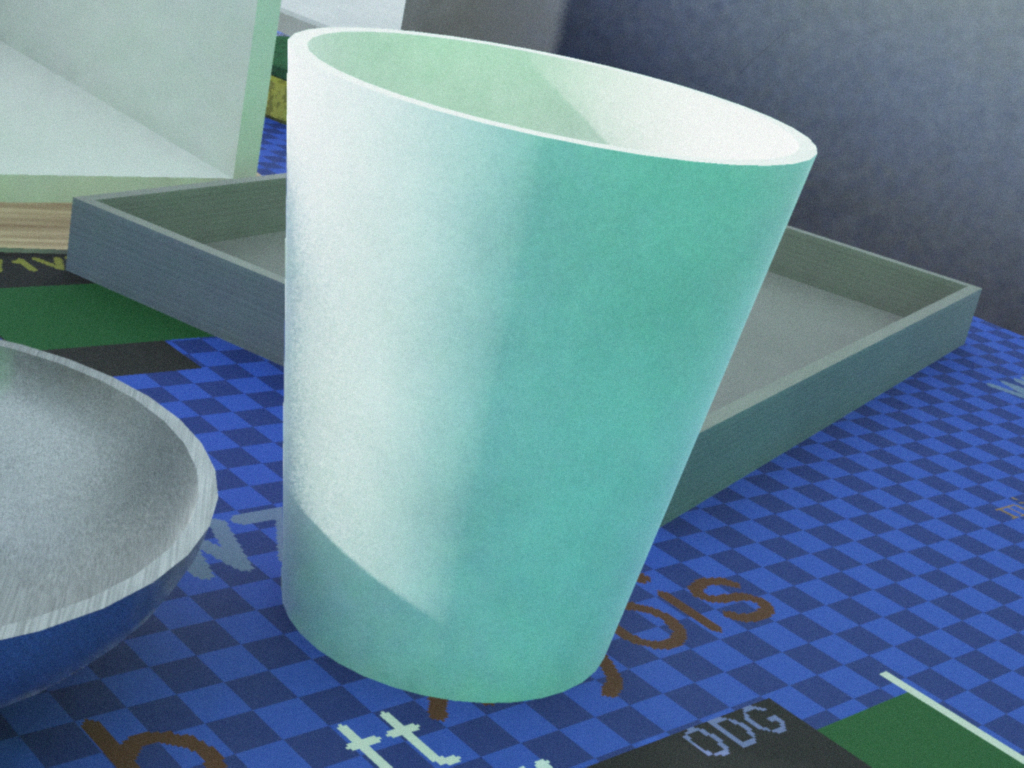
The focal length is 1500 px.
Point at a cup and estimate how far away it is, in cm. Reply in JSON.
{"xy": [501, 343], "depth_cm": 22.2}
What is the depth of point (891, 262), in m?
0.543
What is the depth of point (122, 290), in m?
0.408
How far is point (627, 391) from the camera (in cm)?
23.0
